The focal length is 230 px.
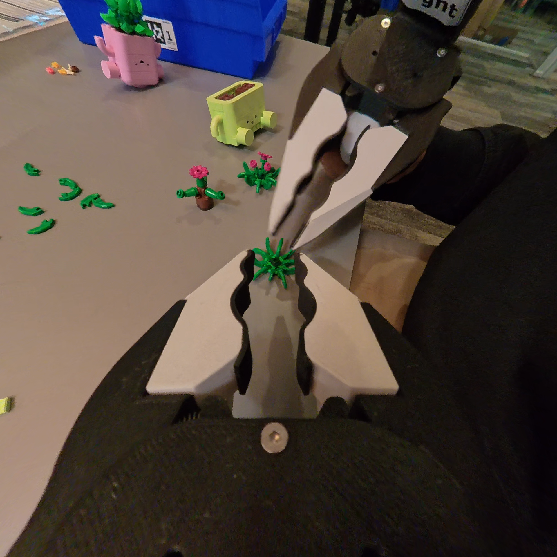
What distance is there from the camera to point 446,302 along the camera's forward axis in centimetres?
17.1

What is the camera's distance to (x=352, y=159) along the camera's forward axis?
0.158m

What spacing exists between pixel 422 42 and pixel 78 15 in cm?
45.8

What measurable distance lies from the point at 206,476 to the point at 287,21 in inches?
141.41

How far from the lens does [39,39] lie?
34.2 cm

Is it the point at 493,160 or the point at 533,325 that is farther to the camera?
the point at 493,160

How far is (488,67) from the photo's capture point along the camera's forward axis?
7.876 ft

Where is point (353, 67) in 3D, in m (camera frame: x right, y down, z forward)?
(0.048, -0.136, 0.150)

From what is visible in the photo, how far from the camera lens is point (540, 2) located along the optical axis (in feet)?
10.634

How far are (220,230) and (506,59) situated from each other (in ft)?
13.958

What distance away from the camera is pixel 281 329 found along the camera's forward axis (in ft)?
0.574

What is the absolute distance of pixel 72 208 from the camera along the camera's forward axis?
0.206 m

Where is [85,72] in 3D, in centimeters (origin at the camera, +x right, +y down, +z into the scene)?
(-26.1, -27.8, 31.5)

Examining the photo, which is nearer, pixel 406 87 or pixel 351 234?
pixel 406 87

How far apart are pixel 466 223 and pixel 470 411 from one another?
0.512ft

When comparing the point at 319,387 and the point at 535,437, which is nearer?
the point at 319,387

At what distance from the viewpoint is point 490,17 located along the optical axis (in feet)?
8.997

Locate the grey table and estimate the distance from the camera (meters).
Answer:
(120, 301), 0.171 meters

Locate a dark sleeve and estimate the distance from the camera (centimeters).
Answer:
(452, 168), 23.5 centimeters
